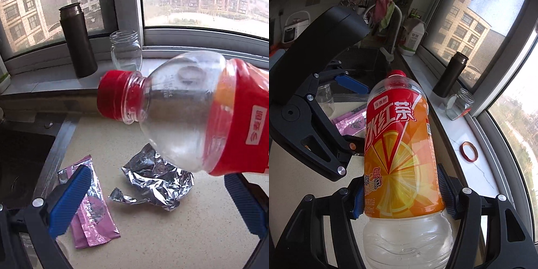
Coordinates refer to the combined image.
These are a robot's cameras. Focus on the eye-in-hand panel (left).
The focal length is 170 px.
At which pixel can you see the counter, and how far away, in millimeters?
(171, 251), 214 millimeters

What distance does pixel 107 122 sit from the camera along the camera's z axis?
1.287 feet

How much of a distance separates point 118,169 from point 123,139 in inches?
2.83

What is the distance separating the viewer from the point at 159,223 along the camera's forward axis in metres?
0.246

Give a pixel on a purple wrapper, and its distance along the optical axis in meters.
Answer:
(93, 213), 0.263 meters

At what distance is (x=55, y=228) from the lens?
0.222 ft

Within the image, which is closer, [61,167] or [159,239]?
[159,239]

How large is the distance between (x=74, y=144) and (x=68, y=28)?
26.5 centimetres

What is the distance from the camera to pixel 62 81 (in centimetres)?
41.1

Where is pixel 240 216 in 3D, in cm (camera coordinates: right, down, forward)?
(17.8, 15.0, 22.2)

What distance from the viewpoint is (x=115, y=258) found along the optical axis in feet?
0.710

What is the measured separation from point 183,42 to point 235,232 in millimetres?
462

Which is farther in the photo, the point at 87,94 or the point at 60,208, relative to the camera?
the point at 87,94

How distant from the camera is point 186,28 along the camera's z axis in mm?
371

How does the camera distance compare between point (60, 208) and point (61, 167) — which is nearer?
point (60, 208)

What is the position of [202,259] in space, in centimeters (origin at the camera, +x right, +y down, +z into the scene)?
(9.8, 20.5, 19.5)

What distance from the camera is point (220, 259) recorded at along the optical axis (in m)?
0.186

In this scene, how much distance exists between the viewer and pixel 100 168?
1.064 ft
